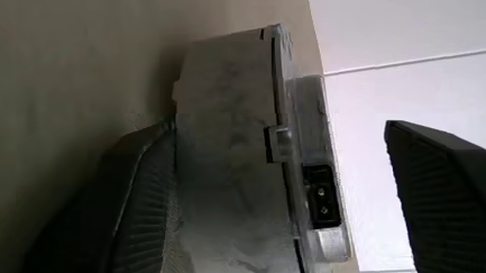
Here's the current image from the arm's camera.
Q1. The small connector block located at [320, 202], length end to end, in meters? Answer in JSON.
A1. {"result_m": 0.015}

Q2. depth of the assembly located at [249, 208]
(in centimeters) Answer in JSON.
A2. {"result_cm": 10.0}

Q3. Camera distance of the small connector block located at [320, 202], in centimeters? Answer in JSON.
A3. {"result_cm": 10.6}

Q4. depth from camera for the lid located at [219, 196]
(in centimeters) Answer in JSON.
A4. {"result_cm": 10.2}

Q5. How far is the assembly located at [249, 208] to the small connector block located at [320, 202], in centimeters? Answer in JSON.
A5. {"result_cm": 1.8}

